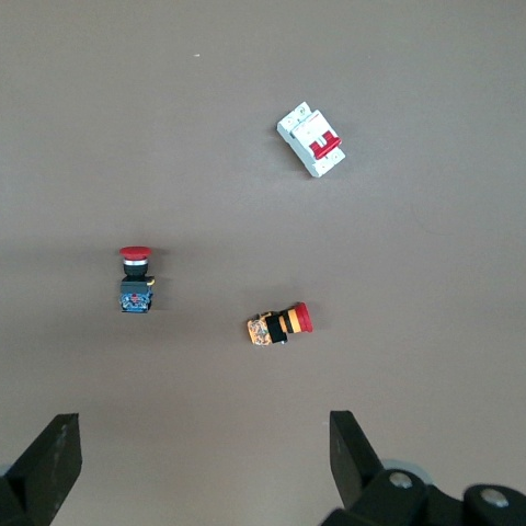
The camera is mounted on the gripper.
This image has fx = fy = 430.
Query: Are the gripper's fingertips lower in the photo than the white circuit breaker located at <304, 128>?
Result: yes
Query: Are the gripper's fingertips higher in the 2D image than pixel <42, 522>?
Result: yes
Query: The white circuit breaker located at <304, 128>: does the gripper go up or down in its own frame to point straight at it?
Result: up
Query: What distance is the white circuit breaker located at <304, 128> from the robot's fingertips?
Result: about 360 mm
